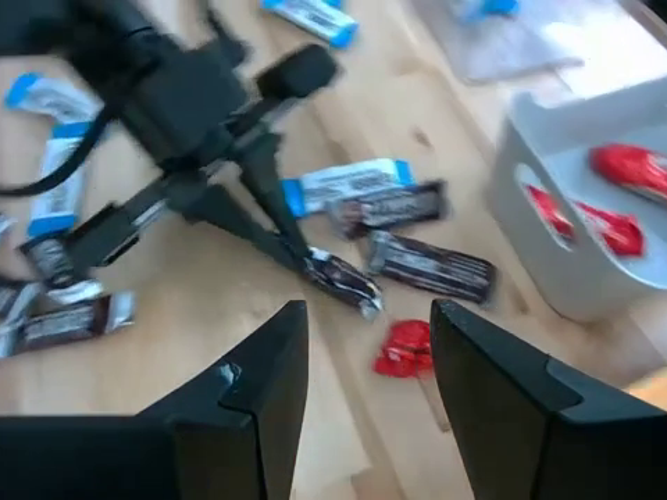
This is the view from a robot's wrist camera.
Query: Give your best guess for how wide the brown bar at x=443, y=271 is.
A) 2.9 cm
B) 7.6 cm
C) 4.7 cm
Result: A
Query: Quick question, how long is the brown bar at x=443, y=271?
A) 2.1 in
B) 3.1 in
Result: B
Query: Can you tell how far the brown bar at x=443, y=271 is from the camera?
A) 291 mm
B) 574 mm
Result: A
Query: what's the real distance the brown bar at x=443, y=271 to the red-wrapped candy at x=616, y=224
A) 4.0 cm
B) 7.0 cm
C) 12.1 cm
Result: C
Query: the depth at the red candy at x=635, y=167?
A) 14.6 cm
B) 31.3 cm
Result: B
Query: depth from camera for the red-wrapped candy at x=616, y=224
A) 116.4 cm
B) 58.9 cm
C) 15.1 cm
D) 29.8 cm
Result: D
